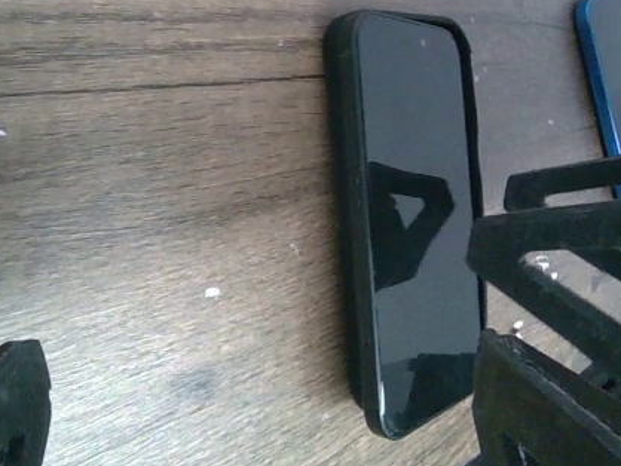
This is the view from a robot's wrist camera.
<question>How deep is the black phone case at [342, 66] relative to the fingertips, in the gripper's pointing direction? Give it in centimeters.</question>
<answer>Around 13.0 centimeters forward.</answer>
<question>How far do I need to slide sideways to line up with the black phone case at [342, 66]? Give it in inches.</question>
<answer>Around 1.2 inches to the right.</answer>
